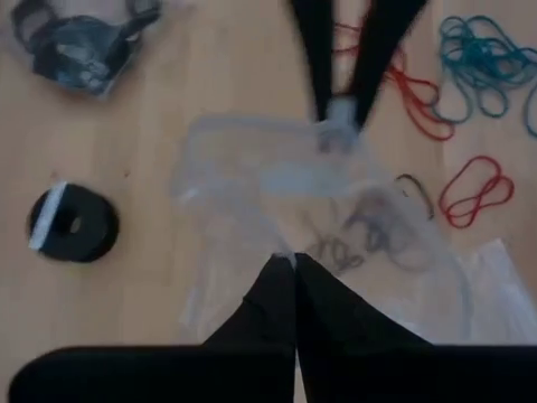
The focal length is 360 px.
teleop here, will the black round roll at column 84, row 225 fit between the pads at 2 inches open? No
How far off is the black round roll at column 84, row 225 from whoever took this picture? 30.7 centimetres
